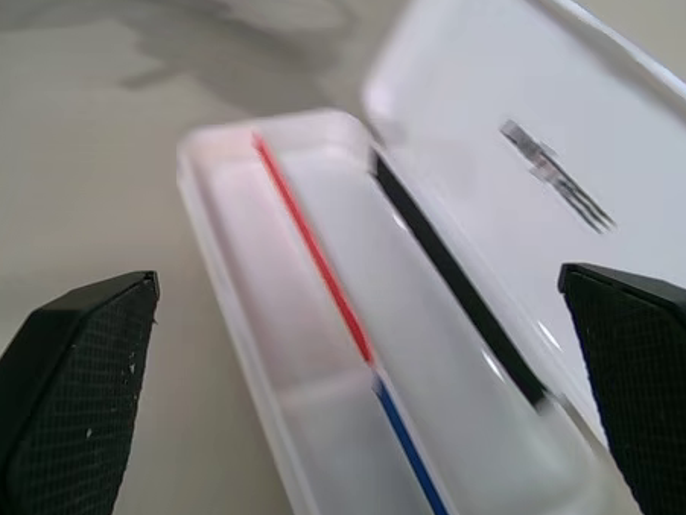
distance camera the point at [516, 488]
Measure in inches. 7.5 in.
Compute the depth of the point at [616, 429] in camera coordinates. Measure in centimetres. 8.7 cm.
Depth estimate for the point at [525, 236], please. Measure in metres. 0.241 m.
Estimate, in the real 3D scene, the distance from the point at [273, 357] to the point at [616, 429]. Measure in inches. 5.8 in.
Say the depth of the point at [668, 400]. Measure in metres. 0.075 m.
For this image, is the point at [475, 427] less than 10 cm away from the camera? No.
